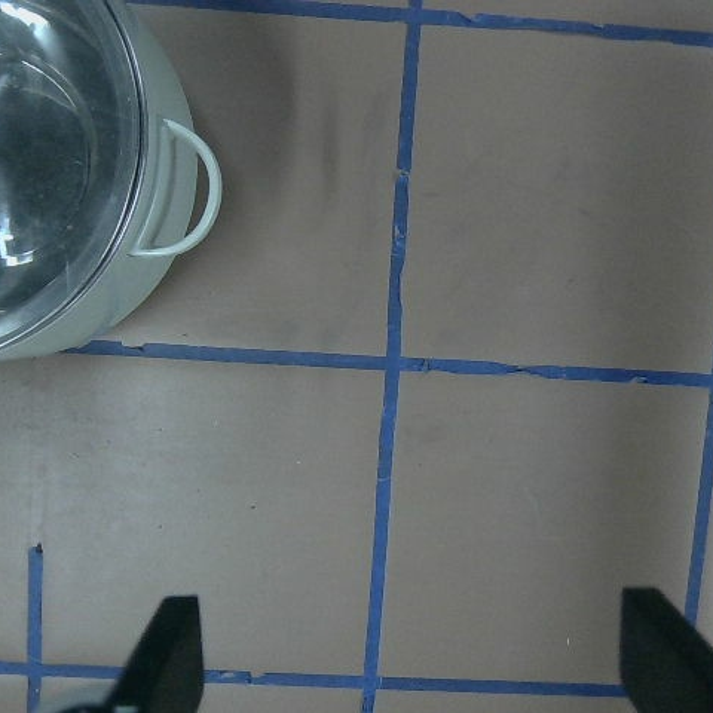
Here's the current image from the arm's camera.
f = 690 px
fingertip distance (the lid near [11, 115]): 39 cm
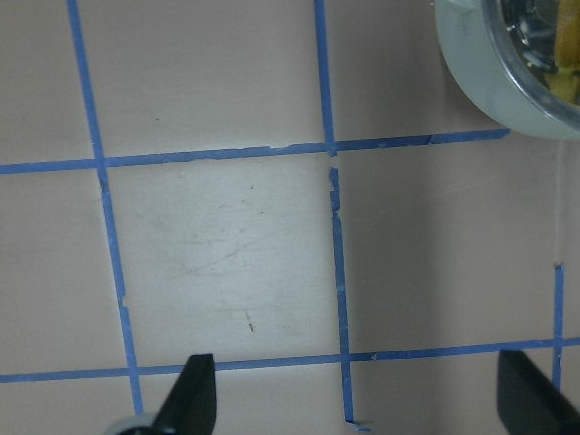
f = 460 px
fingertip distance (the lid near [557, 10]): 39 cm
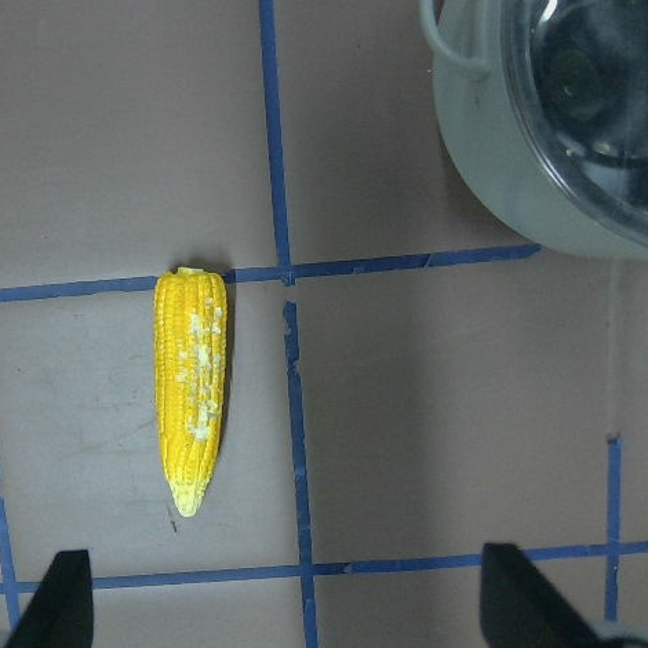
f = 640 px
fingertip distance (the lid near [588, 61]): 39 cm
